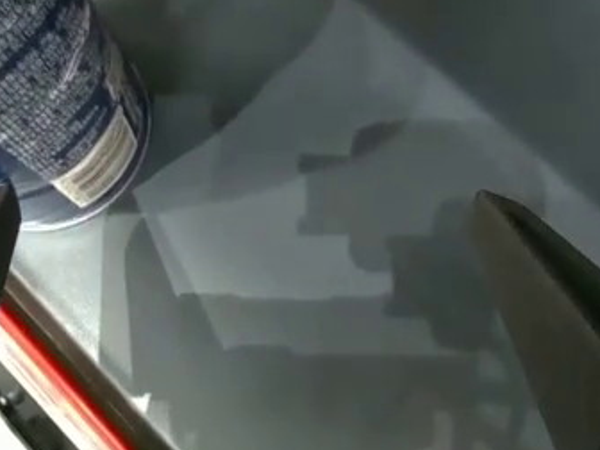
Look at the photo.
- Need depth of the point at [38, 77] from the camera. (Unit: m) Just the number.
= 0.118
- The point at [563, 406] and the point at [65, 402]: how much farther off is the second one? (Unit: m) Just the number.
= 0.079
- i need the depth for the point at [534, 341]
(Unit: m) Just the number.
= 0.107
- Report the depth value at the point at [149, 143]. (Unit: m) Just the number.
= 0.193
- What distance separates the point at [211, 27] from the camera? (Unit: m) Just the number.
= 0.203
